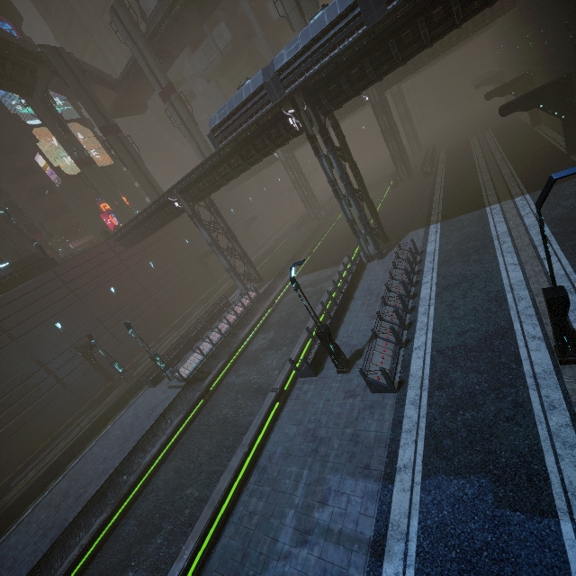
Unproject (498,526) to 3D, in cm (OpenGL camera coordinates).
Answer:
(471, -535, -645)

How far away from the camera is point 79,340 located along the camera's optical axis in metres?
28.4

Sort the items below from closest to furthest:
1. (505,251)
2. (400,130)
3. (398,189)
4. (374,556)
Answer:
(374,556), (505,251), (398,189), (400,130)

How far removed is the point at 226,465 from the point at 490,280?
15003 mm

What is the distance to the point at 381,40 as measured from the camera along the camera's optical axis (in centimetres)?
1393

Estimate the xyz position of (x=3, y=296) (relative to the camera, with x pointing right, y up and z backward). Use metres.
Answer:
(-24.42, -0.73, -24.69)

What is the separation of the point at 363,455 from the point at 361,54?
1798cm

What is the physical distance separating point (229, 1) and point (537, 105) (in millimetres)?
38645

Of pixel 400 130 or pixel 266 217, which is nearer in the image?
pixel 266 217

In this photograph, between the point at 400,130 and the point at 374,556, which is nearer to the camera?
the point at 374,556

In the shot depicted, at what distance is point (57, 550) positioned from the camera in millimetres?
13477

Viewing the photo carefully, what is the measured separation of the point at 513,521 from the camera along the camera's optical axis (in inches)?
252

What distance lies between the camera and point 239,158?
20.5 metres

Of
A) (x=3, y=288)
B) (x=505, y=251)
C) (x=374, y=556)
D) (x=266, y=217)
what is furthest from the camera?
(x=266, y=217)

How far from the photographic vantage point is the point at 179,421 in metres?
17.4

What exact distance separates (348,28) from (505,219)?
1335 cm

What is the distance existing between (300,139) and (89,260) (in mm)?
28945

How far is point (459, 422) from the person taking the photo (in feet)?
28.7

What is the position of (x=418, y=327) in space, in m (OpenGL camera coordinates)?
(5.94, -1.78, -13.07)

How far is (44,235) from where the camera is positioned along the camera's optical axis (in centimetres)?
3600

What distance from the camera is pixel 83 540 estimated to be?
520 inches

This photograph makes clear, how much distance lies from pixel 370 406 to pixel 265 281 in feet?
71.0
